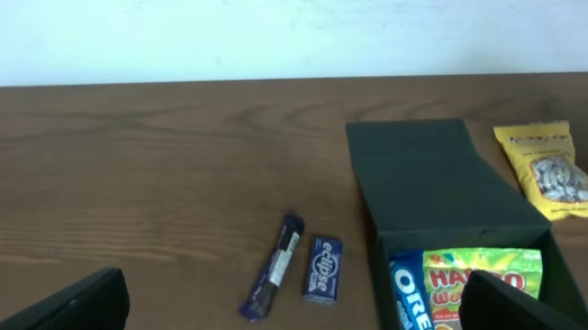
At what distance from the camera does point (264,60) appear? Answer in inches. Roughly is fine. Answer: It's roughly 27 inches from the lens.
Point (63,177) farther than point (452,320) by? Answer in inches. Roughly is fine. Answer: Roughly 6 inches.
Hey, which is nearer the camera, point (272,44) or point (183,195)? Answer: Point (183,195) is closest.
